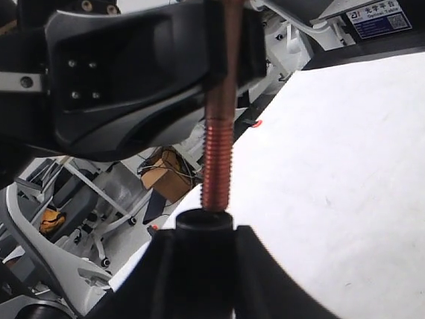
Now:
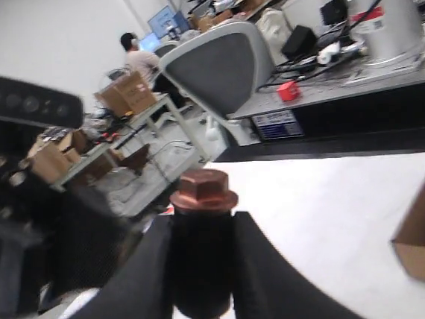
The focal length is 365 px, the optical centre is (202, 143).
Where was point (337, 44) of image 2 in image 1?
out of view
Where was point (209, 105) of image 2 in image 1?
[290, 13]
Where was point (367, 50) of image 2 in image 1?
out of view
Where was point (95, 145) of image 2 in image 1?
hidden
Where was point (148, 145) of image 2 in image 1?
hidden
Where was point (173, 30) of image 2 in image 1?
out of view
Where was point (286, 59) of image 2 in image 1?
out of view
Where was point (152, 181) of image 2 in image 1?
hidden
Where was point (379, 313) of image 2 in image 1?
out of view
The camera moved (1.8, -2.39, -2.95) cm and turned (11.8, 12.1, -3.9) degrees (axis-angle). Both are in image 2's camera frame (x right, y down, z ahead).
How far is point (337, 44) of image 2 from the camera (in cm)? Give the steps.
In image 1: out of view, so can't triangulate
Depth ≈ 78.6 cm
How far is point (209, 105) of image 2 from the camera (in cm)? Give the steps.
In image 1: (290, 13)
Lens distortion: small
Corrected for the turn = (290, 13) rotated by (-11.8, -12.1, 3.9) degrees = (214, 99)
Parallax in y = 99 − 105 = -6 px, too small to triangulate
Depth ≈ 157.8 cm
